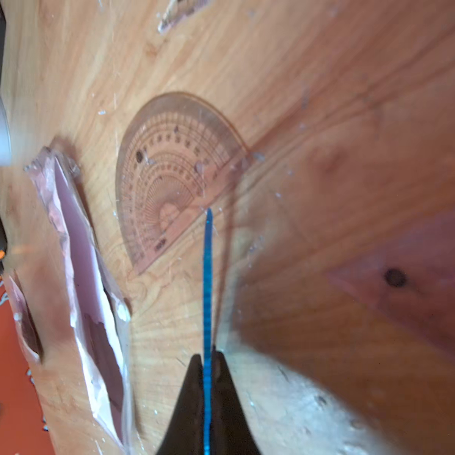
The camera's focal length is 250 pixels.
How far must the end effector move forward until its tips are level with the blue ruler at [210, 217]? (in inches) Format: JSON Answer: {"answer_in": 1.1}
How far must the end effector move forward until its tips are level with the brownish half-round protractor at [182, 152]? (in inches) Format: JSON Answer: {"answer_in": 1.6}
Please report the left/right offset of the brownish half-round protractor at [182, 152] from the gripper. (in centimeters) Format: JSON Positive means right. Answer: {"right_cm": -1.1}
